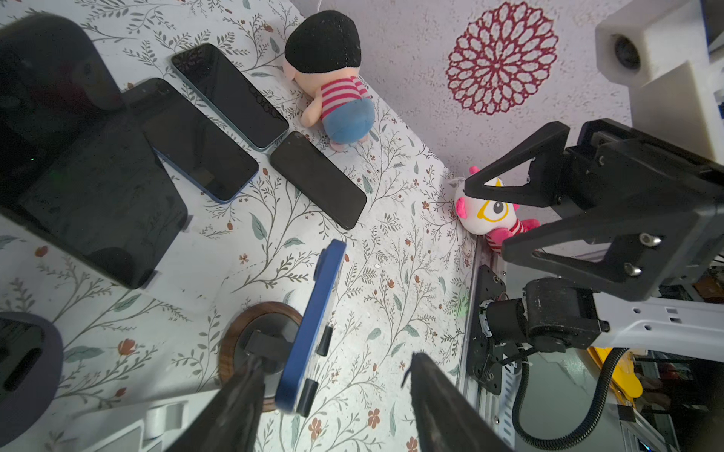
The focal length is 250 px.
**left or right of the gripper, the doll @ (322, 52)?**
left

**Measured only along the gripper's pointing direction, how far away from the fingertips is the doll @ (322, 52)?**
34.8 cm

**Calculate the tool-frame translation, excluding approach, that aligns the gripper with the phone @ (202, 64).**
left: 17.3 cm, up: 11.4 cm

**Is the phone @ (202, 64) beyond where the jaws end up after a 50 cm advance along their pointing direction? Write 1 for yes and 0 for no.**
0

